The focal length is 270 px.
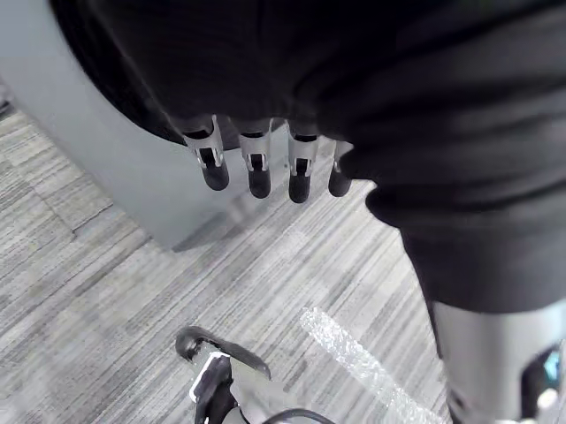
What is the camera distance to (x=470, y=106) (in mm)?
46

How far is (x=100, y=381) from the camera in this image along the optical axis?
53.5 centimetres

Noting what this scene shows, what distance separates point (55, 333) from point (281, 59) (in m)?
0.748

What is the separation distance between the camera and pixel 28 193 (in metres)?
0.654

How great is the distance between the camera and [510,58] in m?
0.042

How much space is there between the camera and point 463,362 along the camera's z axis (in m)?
0.068

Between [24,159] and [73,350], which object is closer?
[73,350]

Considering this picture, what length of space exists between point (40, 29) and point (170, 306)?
51.7cm

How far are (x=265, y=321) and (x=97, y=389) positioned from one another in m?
0.353

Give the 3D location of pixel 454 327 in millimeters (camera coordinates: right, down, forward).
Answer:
(41, 27, 67)

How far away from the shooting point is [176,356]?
0.565 m

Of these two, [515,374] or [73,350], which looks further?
[73,350]

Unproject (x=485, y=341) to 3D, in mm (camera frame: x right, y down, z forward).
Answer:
(46, 28, 63)

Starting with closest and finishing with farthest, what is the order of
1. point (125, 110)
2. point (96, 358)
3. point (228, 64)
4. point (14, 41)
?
1. point (228, 64)
2. point (14, 41)
3. point (125, 110)
4. point (96, 358)

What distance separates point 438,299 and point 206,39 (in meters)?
0.084

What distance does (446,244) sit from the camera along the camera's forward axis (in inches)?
2.36

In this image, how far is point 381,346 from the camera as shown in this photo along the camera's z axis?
2.146 ft

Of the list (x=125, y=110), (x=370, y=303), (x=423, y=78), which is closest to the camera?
(x=423, y=78)

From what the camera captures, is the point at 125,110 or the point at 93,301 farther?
the point at 93,301

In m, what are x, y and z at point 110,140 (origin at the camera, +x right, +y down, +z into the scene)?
(-0.263, -0.118, 0.393)

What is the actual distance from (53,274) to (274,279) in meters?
0.492

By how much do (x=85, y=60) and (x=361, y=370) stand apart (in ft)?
2.417

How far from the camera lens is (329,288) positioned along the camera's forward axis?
0.681m
